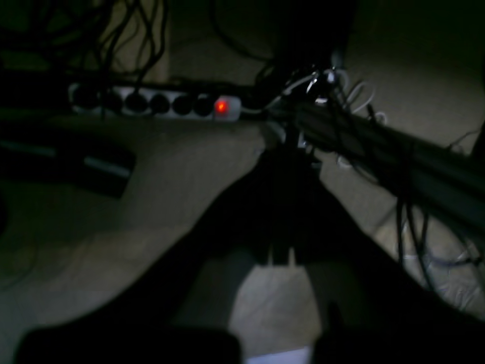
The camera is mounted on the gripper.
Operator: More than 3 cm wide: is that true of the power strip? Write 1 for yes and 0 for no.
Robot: 1
